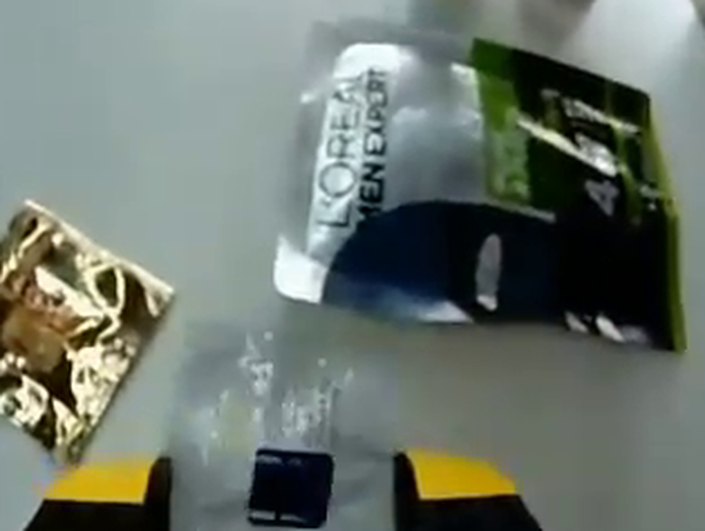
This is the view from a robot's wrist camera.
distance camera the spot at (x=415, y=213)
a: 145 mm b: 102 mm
a
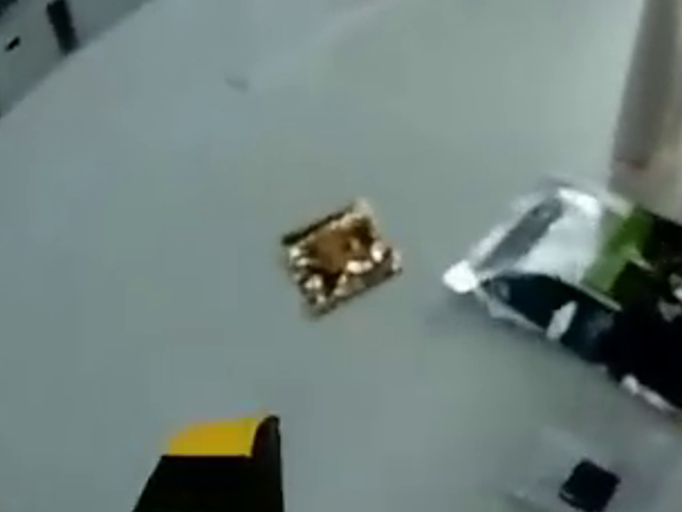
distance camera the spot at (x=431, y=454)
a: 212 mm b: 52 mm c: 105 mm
a
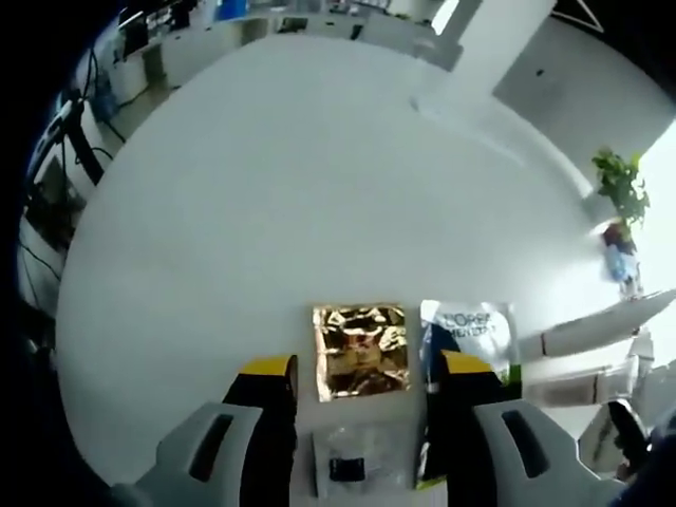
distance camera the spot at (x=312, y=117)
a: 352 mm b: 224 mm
b
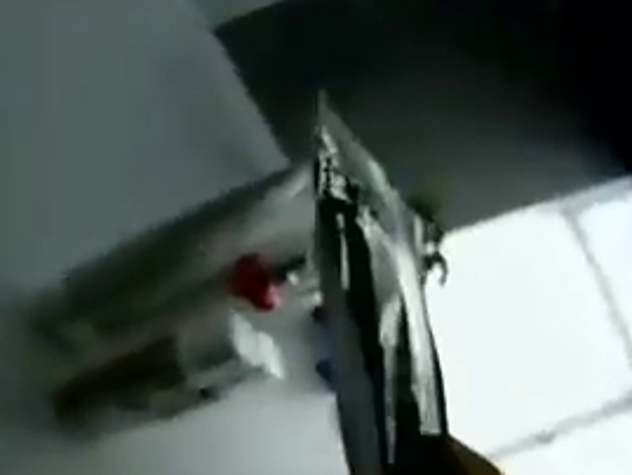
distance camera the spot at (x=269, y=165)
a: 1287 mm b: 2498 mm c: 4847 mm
a
